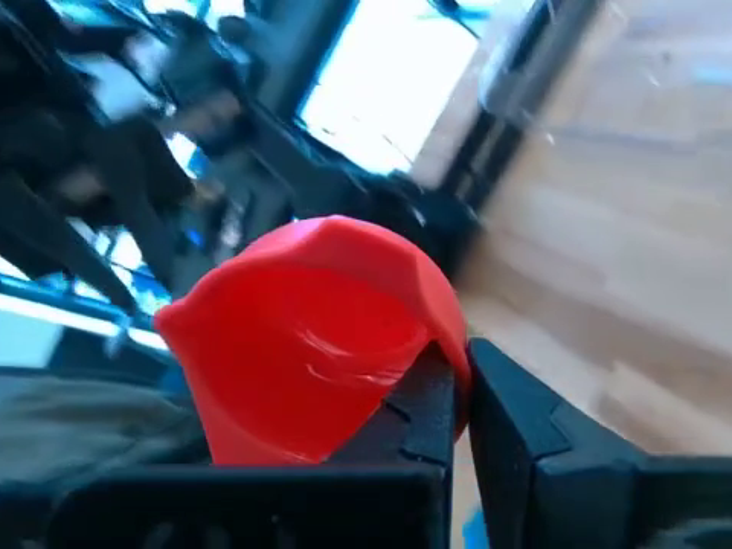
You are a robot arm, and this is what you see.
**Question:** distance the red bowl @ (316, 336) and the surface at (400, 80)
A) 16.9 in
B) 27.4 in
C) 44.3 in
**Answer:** B) 27.4 in

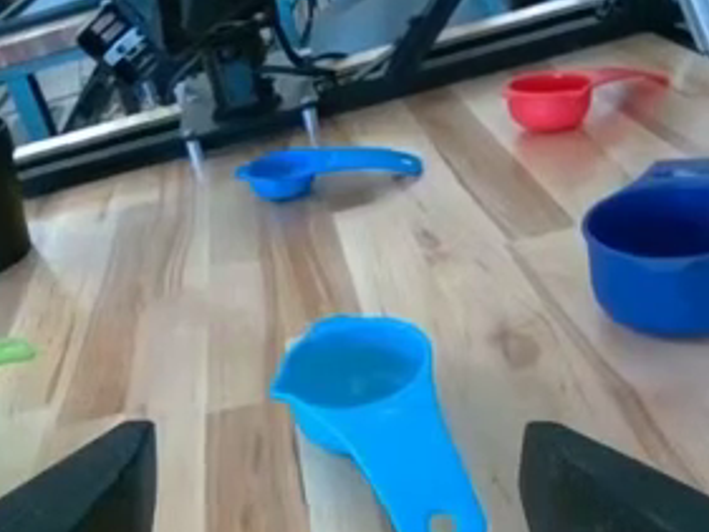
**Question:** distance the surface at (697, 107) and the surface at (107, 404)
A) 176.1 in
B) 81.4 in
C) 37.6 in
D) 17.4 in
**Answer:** D) 17.4 in

